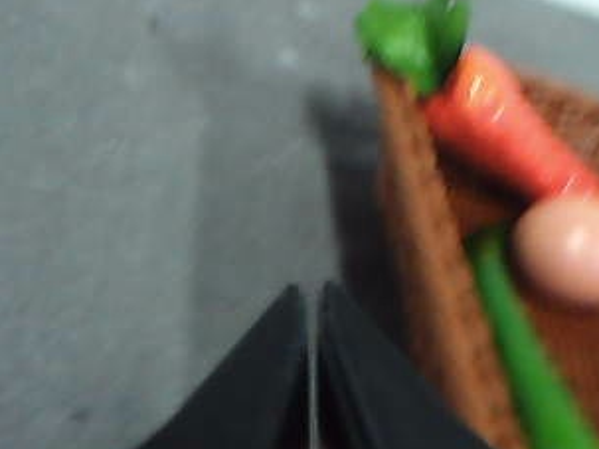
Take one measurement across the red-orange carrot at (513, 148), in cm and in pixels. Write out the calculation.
Real size ≈ 3.8 cm
Endpoints: (486, 175), (545, 117)
Apparent size = √((545 - 486)² + (175 - 117)²) = 83 px
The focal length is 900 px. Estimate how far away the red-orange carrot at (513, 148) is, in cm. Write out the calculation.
Distance = focal length · real size / apparent size = 900 · 3.8 / 83 = 41.2 cm
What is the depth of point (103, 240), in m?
0.329
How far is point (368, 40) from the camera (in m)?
0.387
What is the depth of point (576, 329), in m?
0.378
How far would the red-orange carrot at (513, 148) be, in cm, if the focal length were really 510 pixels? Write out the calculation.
Distance = focal length · real size / apparent size = 510 · 3.8 / 83 = 23.3 cm
